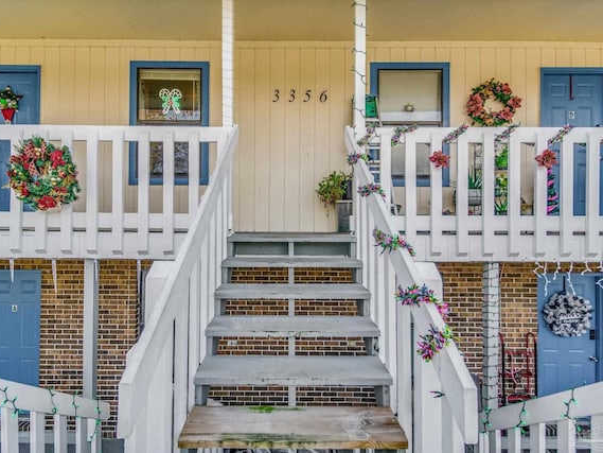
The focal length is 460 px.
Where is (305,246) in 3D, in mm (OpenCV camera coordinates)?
(34, 165, 3778)

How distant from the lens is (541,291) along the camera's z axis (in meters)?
5.35

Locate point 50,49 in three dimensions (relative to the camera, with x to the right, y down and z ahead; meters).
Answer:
(-2.84, -2.00, 5.12)

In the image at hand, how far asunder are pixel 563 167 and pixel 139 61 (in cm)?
438

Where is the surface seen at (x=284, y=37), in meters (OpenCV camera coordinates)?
(-0.19, -2.08, 5.06)

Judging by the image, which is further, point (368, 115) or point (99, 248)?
point (368, 115)

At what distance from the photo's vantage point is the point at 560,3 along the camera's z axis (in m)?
4.39

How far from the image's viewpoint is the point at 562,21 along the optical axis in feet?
15.6

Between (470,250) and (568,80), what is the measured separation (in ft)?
10.1

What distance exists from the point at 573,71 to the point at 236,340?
486 cm

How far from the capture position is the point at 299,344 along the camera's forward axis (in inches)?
208

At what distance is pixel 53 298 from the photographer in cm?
515

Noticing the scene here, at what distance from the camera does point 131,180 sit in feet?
16.8

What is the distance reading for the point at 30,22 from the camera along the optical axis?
4.68 metres

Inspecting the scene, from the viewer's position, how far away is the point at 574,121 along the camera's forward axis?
17.4 feet

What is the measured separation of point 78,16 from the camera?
4.54 meters

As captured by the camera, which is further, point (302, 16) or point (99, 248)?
point (302, 16)

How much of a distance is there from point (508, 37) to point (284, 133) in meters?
2.67

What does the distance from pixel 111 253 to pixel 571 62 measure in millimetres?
5265

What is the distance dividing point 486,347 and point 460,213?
1576mm

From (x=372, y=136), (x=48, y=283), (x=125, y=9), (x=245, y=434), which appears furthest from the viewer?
(x=48, y=283)

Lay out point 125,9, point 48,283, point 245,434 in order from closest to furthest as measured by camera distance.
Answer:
point 245,434, point 125,9, point 48,283

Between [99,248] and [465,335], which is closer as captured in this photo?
[99,248]
